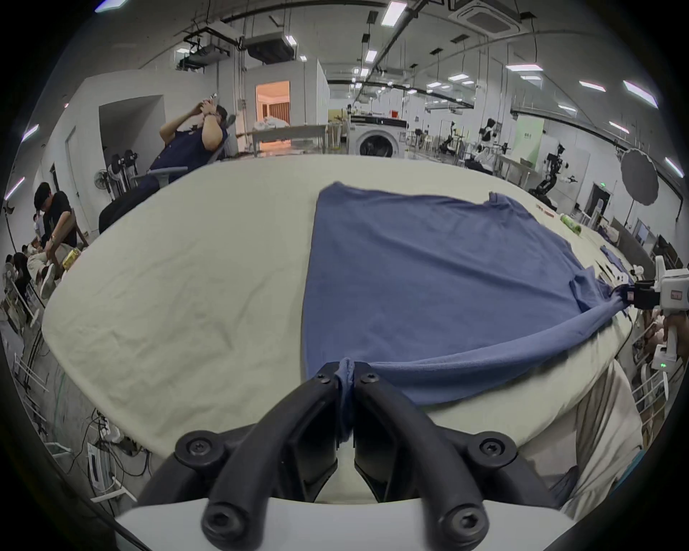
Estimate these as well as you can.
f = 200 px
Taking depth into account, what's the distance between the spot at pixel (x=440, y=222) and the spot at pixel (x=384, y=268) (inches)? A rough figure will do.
8 in.
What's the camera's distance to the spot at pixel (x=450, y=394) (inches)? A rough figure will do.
4 in.
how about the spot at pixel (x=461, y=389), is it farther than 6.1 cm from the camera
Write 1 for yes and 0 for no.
1
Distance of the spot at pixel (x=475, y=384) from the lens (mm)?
110 mm.
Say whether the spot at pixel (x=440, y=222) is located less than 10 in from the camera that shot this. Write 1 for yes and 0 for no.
0
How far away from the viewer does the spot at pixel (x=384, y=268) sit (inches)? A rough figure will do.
10 in.
